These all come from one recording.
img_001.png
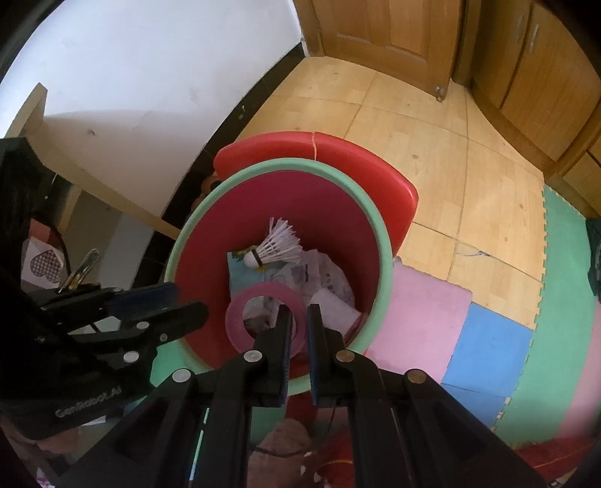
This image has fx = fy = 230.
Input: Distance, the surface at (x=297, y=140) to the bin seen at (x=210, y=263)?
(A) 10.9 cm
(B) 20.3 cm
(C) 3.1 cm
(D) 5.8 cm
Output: B
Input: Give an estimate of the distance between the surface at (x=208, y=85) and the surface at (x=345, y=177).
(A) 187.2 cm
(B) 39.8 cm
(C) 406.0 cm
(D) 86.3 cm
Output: D
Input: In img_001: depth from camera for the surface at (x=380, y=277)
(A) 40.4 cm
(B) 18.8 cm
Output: B
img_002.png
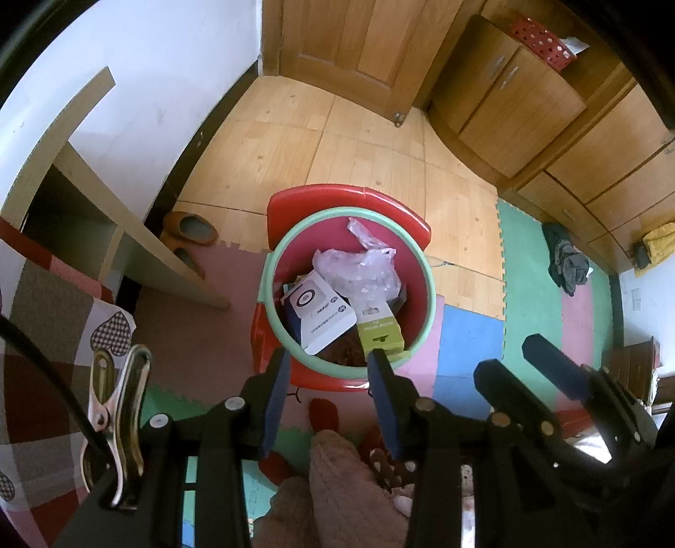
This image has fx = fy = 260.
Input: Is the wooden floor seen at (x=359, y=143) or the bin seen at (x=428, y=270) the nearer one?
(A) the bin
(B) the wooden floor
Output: A
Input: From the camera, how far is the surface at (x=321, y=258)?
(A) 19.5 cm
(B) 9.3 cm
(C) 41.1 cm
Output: C
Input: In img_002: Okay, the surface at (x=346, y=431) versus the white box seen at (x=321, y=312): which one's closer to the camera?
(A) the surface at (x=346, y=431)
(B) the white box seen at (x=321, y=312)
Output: B
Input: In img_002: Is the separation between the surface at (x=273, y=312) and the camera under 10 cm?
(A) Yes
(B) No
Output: B
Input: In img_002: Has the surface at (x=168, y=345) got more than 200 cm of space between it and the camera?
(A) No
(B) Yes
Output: A
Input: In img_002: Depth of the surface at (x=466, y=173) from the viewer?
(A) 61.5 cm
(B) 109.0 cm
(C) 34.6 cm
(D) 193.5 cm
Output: B
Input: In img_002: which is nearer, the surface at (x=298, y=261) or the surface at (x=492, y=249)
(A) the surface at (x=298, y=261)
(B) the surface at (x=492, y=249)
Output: A
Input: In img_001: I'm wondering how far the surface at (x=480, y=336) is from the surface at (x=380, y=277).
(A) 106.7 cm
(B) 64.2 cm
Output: B
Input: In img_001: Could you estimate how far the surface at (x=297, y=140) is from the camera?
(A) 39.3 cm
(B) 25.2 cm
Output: B
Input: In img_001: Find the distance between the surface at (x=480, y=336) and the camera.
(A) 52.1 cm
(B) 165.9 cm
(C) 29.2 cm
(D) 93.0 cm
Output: A
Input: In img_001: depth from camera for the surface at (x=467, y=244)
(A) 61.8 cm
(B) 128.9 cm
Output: A
